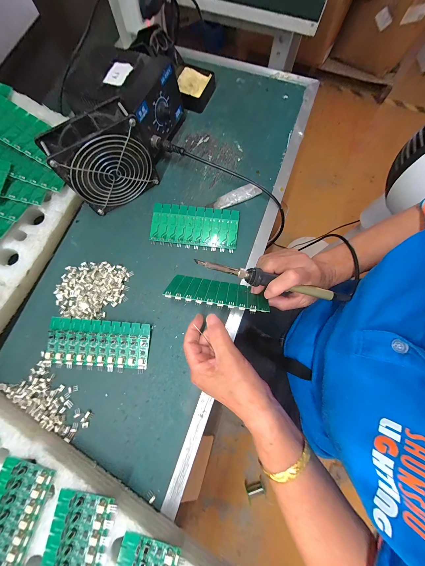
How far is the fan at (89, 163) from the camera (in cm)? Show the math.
Opposite edges: (77, 115), (126, 204)
Real size ≈ 14.7 cm
Size in pixels = √((126 − 77)² + (204 − 115)²) = 102 px
Focal length ≈ 210 px
Distance = focal length × real size ÷ size in pixels = 210 × 14.7 ÷ 102 = 30.3 cm
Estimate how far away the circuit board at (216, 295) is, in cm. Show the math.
Opposite edges: (166, 287), (268, 303)
Real size ≈ 14.5 cm
Size in pixels = √((268 − 166)² + (303 − 287)²) = 103 px
Distance = focal length × real size ÷ size in pixels = 210 × 14.5 ÷ 103 = 29.6 cm
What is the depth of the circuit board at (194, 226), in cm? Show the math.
Opposite edges: (151, 222), (238, 231)
Real size ≈ 14.1 cm
Size in pixels = √((238 − 151)² + (231 − 222)²) = 87 px
Distance = focal length × real size ÷ size in pixels = 210 × 14.1 ÷ 87 = 34.0 cm
